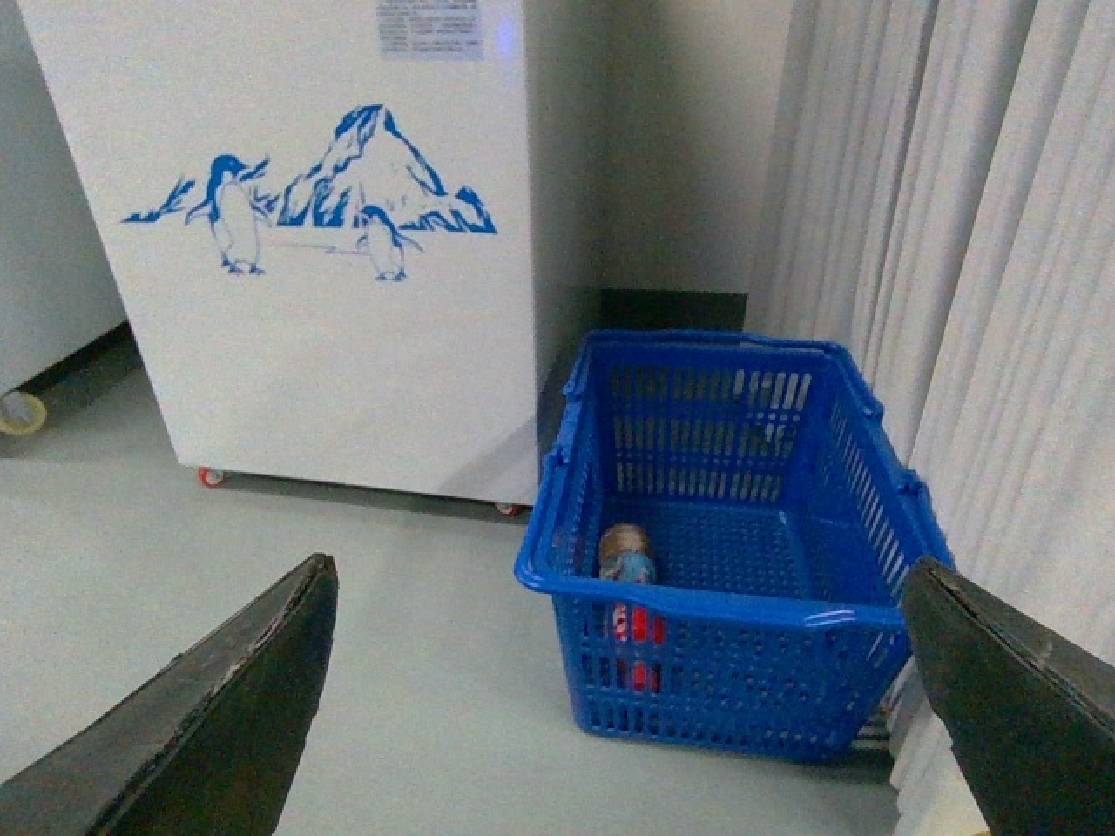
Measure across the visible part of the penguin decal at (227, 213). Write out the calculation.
True size ≈ 11.7 cm
Edges: (222, 264), (234, 155)
Apparent size = √((234 - 222)² + (264 - 155)²) = 110 px
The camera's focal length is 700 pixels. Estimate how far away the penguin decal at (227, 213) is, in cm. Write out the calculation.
Distance from the camera = focal length · true size / apparent size = 700 · 11.7 / 110 = 74.5 cm
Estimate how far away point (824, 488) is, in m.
0.763
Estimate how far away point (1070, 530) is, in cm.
40.3
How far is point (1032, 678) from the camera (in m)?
0.076
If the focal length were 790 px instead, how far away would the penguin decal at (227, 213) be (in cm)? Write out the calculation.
Distance from the camera = focal length · true size / apparent size = 790 · 11.7 / 110 = 84.0 cm
